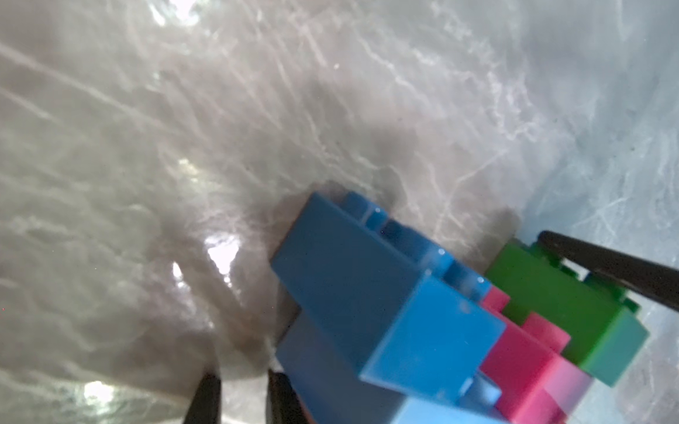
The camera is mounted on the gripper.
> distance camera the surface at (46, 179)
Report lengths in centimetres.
around 5.4 cm
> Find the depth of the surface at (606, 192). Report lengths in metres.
around 0.171 m
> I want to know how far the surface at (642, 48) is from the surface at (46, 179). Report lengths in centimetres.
around 16.9 cm
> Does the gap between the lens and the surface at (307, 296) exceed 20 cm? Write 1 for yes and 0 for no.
0
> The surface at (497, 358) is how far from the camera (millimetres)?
around 118 mm
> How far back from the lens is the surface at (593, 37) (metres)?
around 0.126 m
